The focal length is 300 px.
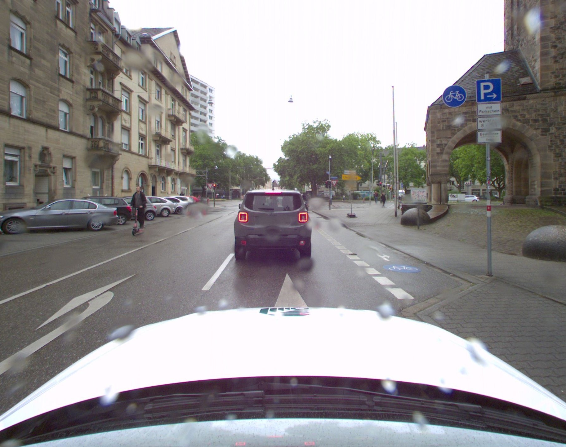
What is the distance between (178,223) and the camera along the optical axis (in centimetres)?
1764

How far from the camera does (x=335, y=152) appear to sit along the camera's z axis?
7068 centimetres

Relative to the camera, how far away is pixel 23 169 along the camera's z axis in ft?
54.1

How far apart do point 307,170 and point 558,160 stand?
58551mm

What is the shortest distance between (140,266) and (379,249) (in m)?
6.19

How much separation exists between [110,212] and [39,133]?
888 centimetres

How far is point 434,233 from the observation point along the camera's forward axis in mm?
11194

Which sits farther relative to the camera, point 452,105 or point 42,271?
point 42,271

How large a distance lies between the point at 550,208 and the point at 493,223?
5.97m

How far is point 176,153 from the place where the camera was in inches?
1641

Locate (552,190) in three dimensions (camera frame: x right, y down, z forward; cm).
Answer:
(1452, -179, 1632)

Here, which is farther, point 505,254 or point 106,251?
point 106,251

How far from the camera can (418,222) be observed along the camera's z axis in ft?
44.2

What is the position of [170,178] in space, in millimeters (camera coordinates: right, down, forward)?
(-14925, -6003, 39138)

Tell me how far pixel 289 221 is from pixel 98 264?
447 cm

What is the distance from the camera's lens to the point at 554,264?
6250 millimetres

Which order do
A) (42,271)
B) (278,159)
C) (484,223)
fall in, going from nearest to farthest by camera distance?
(42,271), (484,223), (278,159)

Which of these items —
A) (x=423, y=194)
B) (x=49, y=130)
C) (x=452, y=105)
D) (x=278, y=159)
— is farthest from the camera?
(x=278, y=159)

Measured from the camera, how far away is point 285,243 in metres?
6.65

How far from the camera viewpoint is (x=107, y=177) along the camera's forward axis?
24.7 metres

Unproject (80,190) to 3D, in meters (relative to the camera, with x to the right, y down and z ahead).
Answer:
(-14.63, -2.42, 21.34)

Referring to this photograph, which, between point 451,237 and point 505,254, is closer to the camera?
point 505,254

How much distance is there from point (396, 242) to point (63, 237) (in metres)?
12.0
